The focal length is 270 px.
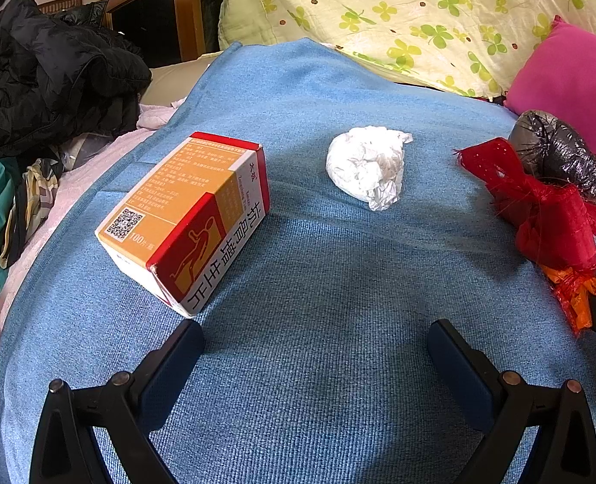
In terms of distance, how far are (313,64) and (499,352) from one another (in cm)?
49.0

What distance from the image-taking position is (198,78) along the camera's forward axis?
0.437m

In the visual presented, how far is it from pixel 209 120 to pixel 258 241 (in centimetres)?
26.9

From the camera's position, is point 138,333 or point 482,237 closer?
point 138,333

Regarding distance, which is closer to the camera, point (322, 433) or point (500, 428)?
point (500, 428)

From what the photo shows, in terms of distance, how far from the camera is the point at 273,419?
0.090 metres

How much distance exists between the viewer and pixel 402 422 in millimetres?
84

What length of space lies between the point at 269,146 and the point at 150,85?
1.490 feet

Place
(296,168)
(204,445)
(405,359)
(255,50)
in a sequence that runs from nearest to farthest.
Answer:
(204,445) < (405,359) < (296,168) < (255,50)

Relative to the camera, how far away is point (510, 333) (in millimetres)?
101

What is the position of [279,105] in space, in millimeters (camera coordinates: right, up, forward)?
(-30, 197, 346)

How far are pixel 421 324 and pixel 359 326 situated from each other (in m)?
0.031

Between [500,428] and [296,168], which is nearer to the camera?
[500,428]

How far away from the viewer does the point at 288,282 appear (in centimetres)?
13.9

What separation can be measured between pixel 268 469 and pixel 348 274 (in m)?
0.105

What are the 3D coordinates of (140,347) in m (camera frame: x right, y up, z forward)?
(-0.083, -0.054, 0.112)

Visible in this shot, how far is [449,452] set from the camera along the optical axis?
0.228 ft

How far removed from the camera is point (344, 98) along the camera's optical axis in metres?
0.362

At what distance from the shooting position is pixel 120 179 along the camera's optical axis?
239mm

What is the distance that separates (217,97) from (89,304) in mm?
372

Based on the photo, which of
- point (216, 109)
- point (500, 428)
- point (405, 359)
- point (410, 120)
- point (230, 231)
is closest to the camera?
point (500, 428)

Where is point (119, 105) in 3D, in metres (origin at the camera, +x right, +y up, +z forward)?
(-0.328, 0.247, 0.351)

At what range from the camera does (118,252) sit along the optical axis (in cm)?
9.8
